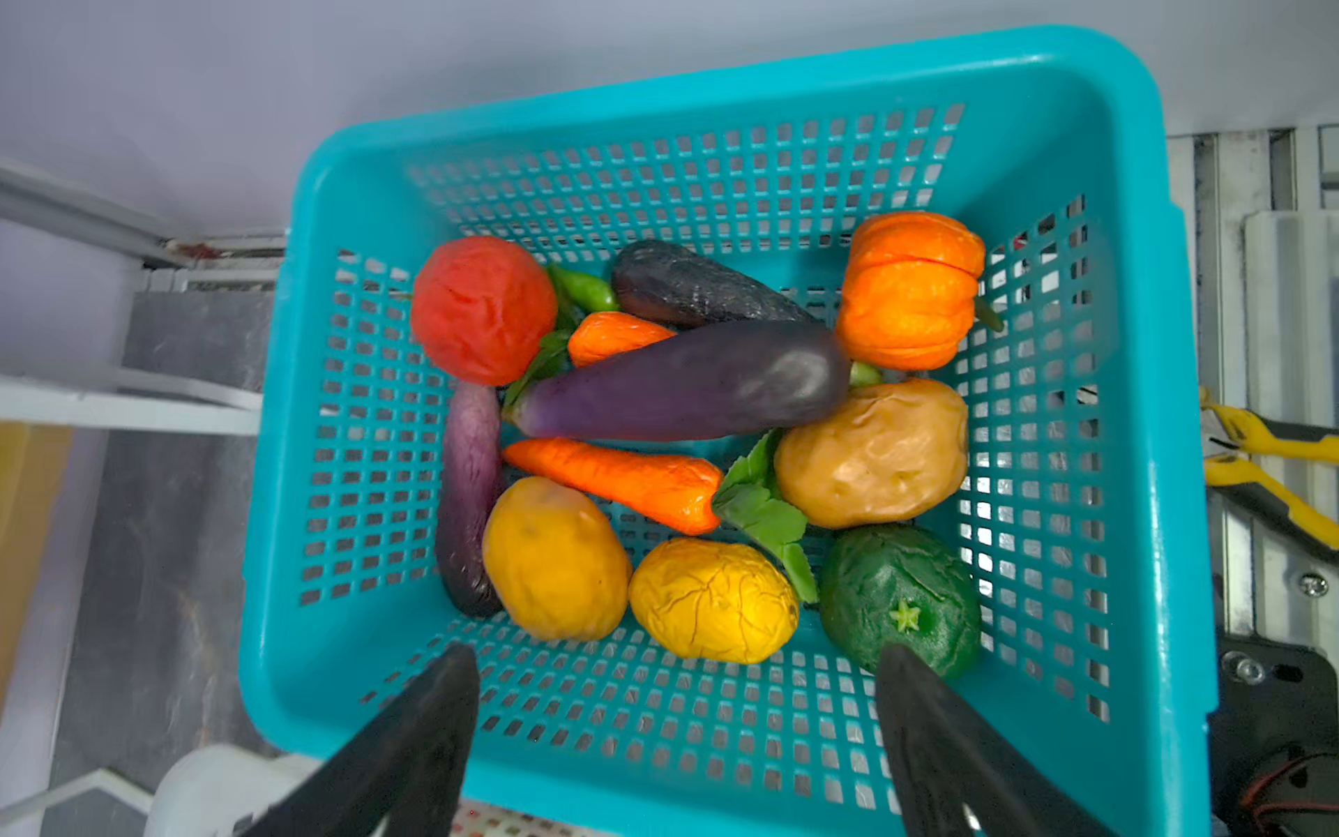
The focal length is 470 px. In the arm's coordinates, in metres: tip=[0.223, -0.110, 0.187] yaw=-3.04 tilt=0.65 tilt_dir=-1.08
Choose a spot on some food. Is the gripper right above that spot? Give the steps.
Food: at (713, 600)
Spot straight below the gripper: (747, 554)
Gap right in the picture ≈ -0.014 m
Gap up in the picture ≈ -0.017 m
Picture right, in the arm's axes = (cos(yaw), sin(yaw)) = (cos(-3.04), sin(-3.04)) = (-0.995, -0.101)
Picture up, in the arm's axes = (-sin(yaw), cos(yaw)) = (0.101, -0.995)
Move = gap right × picture right + gap up × picture up = -0.014 × (-0.995, -0.101) + (-0.017) × (0.101, -0.995) = (0.012, 0.018) m
Goal = tip + move = (0.223, -0.110) + (0.012, 0.018) = (0.235, -0.092) m
Length of the move = √(0.012² + 0.018²) = 0.022 m
Lined up (within 0.02 m)? 0.022 ≥ 0.02, so no
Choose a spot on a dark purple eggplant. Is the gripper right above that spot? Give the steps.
Dark purple eggplant: at (750, 376)
Spot straight below the gripper: (747, 554)
Gap right in the picture ≈ 0.007 m
Gap up in the picture ≈ 0.074 m
Picture right, in the arm's axes = (cos(yaw), sin(yaw)) = (cos(-3.04), sin(-3.04)) = (-0.995, -0.101)
Picture up, in the arm's axes = (-sin(yaw), cos(yaw)) = (0.101, -0.995)
Move = gap right × picture right + gap up × picture up = 0.007 × (-0.995, -0.101) + 0.074 × (0.101, -0.995) = (0.001, -0.074) m
Goal = tip + move = (0.223, -0.110) + (0.001, -0.074) = (0.224, -0.184) m
Length of the move = √(0.001² + (-0.074)²) = 0.074 m
Lined up (within 0.02 m)? 0.074 ≥ 0.02, so no
